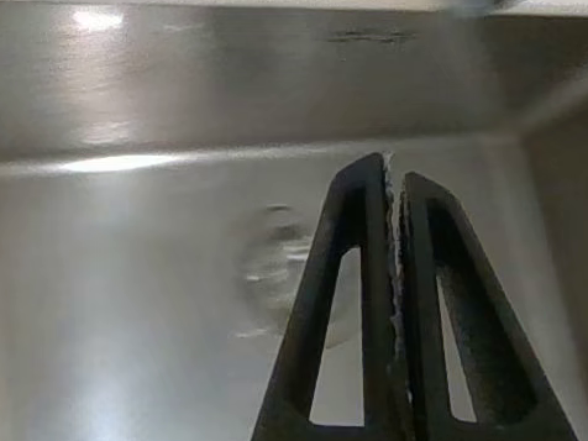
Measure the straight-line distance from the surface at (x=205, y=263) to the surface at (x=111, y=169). Roughly 10 cm.
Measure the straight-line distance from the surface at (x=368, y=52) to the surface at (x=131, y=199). Roughly 21 cm.
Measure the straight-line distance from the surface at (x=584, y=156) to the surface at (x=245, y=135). Roughly 29 cm.
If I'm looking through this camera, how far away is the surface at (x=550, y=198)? Roughly 70 cm.
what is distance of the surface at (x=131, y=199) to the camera Roughly 60 cm.
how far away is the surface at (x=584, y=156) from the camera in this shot Roughly 67 cm.
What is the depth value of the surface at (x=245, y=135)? Roughly 61 cm.
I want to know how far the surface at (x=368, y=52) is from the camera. Roughly 53 cm.
